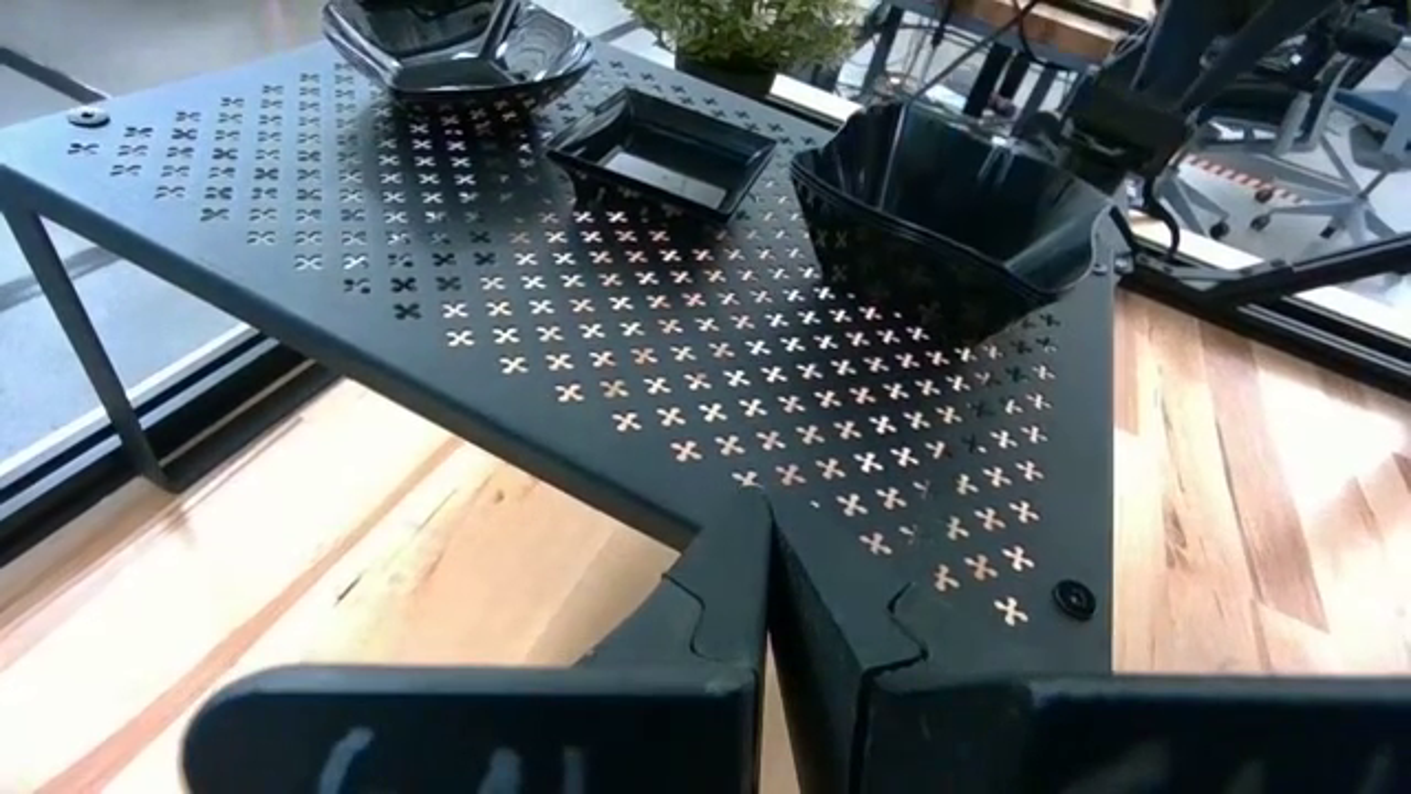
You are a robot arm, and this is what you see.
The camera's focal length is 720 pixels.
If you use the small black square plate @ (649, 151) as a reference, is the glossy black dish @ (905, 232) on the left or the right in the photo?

right

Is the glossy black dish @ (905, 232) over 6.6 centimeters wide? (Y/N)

Y

